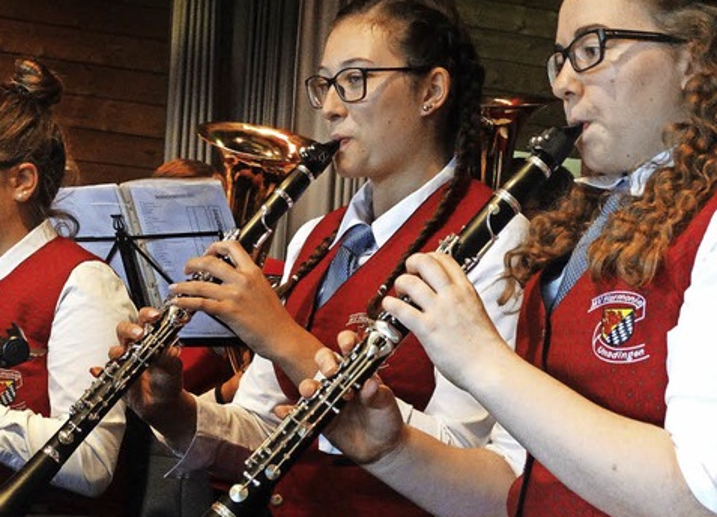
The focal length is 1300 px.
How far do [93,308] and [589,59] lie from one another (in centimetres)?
123

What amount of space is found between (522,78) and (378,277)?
5.00 meters

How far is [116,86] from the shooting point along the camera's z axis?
6488mm

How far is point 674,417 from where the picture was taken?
4.39 ft

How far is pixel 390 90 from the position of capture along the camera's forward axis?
2.31 meters

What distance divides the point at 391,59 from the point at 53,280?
79cm

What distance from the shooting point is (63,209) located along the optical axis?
274 centimetres

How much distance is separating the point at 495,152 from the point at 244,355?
81 centimetres

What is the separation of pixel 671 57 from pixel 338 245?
948 millimetres

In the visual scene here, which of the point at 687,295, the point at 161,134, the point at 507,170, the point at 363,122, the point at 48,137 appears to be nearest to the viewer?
the point at 687,295

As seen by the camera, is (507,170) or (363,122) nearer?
(363,122)

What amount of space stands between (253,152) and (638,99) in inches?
75.1

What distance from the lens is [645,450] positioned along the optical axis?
132 cm

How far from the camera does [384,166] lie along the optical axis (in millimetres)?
2331

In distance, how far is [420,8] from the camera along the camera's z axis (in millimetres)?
2403

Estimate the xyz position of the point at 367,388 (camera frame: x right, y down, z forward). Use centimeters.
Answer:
(1, 16, 162)

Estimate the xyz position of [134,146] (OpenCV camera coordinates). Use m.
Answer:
(-1.12, -0.56, 6.49)

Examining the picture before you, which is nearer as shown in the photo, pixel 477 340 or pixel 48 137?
pixel 477 340

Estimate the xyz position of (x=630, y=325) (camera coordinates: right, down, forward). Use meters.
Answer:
(0.30, 0.08, 1.47)

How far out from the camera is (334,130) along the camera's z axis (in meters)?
2.35

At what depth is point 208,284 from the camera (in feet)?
6.48

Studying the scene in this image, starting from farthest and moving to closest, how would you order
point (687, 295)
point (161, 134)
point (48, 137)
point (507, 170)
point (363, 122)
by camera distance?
1. point (161, 134)
2. point (507, 170)
3. point (48, 137)
4. point (363, 122)
5. point (687, 295)

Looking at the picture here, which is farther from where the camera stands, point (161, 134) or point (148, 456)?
point (161, 134)
